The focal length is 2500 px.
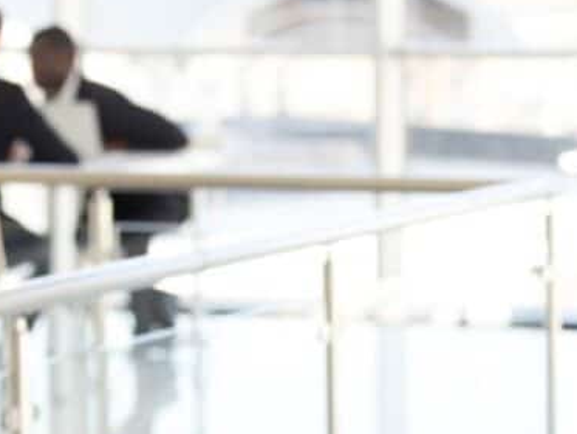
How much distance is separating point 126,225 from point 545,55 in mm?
2781

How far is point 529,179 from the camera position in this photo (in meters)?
5.38

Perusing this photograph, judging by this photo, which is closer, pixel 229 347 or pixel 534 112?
pixel 229 347

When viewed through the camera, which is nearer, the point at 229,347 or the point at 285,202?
the point at 229,347

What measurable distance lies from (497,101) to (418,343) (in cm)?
458

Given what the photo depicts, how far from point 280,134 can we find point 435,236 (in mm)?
4978

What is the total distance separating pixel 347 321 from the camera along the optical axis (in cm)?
478

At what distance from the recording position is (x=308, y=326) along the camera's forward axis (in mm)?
4699

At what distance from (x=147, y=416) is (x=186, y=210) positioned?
3173 mm

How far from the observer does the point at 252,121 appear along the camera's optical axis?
10.2 metres

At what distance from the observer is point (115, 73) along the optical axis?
10419 mm

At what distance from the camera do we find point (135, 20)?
34.1ft

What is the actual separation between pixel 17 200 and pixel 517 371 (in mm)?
3302

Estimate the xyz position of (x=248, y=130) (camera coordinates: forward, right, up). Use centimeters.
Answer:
(1018, -16, 35)

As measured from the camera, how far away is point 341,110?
9976 millimetres

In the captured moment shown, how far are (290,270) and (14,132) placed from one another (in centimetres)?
329

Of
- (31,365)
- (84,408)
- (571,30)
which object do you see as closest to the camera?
(31,365)

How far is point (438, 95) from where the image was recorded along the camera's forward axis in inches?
385

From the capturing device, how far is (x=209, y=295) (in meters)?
4.84

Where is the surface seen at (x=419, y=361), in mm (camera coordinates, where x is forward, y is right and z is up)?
(5197, 273, -300)

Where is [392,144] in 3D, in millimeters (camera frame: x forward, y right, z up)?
(9863, 409, 284)

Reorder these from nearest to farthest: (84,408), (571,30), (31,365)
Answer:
(31,365) → (84,408) → (571,30)

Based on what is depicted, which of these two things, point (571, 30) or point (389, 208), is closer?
point (389, 208)
